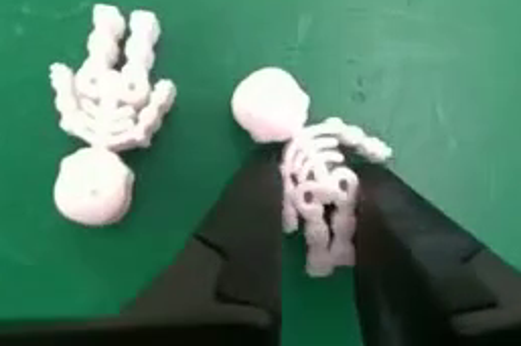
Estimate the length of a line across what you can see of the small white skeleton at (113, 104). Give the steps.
True span ≈ 3.6 cm
Opposite edges: (112, 6), (115, 221)
Apparent span = sqrt((115 - 112)^2 + (221 - 6)^2) = 215 px
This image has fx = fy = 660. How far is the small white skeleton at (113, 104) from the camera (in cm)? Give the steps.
Depth = focal length * true span / apparent span = 660 * 3.6 / 215 = 11.1 cm
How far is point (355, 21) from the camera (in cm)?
11.4
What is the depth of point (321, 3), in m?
0.114
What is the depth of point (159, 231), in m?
0.108
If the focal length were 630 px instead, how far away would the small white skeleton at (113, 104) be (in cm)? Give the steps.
Depth = focal length * true span / apparent span = 630 * 3.6 / 215 = 10.5 cm
